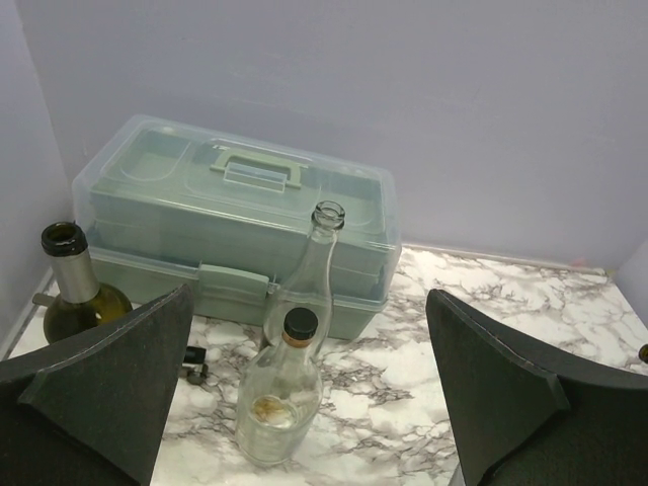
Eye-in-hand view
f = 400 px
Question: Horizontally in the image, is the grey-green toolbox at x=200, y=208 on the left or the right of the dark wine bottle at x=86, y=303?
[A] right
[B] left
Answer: A

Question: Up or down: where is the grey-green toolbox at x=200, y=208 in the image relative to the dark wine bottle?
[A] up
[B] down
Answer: A

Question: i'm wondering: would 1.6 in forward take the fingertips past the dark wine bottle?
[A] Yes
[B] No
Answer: B

